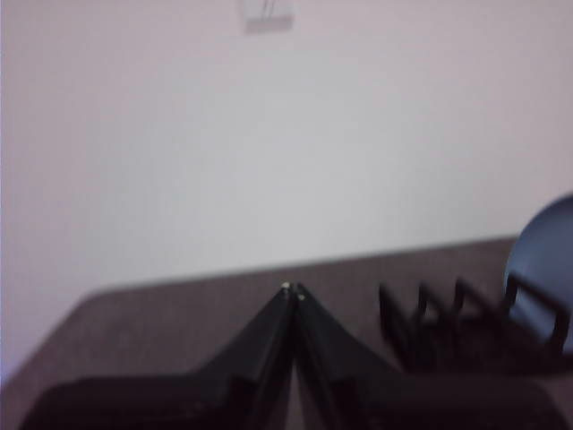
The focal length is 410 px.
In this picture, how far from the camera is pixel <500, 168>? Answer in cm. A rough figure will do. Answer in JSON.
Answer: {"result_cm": 84}
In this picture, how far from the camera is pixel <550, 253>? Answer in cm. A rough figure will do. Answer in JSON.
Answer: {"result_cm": 54}
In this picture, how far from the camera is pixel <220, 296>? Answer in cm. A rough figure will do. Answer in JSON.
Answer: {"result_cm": 75}
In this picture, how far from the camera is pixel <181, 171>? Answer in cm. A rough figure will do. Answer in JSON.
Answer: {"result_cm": 79}
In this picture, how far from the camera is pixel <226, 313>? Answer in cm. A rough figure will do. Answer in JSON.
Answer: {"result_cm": 69}
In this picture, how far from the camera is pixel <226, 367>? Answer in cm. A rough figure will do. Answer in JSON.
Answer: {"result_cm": 8}
